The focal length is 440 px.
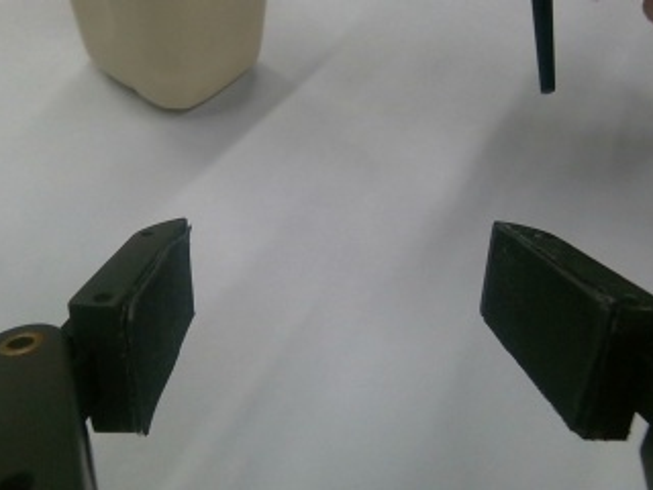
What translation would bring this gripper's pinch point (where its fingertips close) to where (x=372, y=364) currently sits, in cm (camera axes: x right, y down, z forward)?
(1.8, 4.9, 7.9)

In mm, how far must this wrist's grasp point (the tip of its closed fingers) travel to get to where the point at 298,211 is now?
115

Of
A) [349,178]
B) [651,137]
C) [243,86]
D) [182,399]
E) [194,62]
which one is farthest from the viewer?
[651,137]

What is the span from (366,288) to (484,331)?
58mm

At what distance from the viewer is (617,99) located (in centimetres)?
32.8

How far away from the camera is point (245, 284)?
7.78 inches

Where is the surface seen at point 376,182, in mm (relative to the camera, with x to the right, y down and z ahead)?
(27, -34, 245)

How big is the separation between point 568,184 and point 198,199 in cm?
21.5

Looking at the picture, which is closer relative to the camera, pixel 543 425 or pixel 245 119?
pixel 543 425

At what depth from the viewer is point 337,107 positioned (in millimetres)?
270

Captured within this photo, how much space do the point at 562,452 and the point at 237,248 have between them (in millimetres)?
163

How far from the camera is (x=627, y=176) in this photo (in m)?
0.287

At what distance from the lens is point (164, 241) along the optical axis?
0.091 m

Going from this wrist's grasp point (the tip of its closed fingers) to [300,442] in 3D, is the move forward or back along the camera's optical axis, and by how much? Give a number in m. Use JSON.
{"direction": "forward", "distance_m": 0.057}

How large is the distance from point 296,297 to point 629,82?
0.309 m

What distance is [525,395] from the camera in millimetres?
199

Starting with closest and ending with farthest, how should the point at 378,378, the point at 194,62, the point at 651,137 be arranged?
the point at 378,378
the point at 194,62
the point at 651,137

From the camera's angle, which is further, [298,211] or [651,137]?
[651,137]

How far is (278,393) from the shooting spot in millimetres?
176

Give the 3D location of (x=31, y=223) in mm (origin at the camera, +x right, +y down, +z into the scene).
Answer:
(-134, -10, 191)

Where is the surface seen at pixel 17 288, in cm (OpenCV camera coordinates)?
(-12.9, 1.8, 17.4)

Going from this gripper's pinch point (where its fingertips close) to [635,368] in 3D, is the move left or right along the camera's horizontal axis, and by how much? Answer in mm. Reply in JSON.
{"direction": "right", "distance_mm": 43}

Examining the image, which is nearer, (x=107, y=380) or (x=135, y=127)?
(x=107, y=380)

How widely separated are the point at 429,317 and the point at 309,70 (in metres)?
0.172

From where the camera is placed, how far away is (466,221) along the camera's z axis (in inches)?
9.59

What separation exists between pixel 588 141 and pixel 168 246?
297mm

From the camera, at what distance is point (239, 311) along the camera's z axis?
0.625 ft
